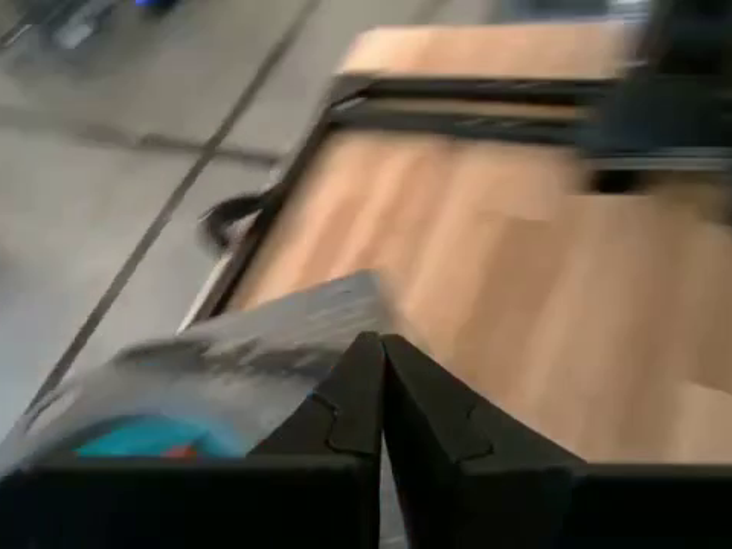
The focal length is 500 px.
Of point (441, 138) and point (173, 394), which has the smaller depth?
point (173, 394)
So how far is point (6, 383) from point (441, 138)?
1954 mm
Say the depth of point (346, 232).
535 mm
